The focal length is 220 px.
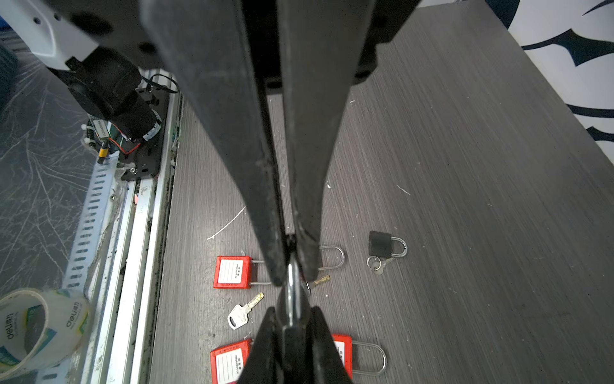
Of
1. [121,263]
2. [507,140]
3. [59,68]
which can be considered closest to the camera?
[59,68]

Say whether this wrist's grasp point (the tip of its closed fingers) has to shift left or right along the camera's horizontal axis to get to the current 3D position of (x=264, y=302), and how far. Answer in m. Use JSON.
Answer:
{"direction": "left", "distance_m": 0.037}

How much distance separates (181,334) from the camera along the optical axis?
280 millimetres

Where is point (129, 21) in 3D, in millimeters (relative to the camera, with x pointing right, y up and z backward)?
(-40, 40, -53)

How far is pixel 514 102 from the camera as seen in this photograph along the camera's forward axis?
1.297 feet

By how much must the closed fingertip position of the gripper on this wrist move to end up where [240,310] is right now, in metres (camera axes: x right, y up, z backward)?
(-0.068, -0.094, -0.191)

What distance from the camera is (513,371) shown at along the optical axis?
247 mm

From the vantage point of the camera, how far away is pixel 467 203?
327 mm

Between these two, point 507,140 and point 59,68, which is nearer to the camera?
point 59,68

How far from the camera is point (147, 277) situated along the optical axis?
0.31m

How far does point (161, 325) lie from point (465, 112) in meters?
0.58

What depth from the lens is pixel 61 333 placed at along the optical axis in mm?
252

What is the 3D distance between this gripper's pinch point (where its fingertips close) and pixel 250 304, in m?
0.22

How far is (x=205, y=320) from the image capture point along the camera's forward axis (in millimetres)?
284

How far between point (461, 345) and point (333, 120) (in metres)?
0.34

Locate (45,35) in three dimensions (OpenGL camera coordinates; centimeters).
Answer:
(-26.7, 16.0, -23.1)

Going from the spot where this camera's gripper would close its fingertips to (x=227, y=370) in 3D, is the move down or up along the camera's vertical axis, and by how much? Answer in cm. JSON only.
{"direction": "down", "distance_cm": 13.8}

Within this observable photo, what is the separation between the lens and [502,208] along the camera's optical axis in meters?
0.32

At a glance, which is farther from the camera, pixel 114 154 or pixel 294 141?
pixel 114 154

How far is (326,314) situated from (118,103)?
0.40 m

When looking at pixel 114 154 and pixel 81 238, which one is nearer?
pixel 81 238

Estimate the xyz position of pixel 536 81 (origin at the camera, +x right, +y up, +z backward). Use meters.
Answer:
(0.467, 0.202, -0.412)

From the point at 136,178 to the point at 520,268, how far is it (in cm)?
58.7

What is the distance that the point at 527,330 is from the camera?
0.26 m

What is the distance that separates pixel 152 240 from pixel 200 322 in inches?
5.45

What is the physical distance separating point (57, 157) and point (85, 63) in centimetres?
24.0

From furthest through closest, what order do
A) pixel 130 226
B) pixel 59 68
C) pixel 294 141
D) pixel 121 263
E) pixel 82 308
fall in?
1. pixel 130 226
2. pixel 121 263
3. pixel 82 308
4. pixel 59 68
5. pixel 294 141
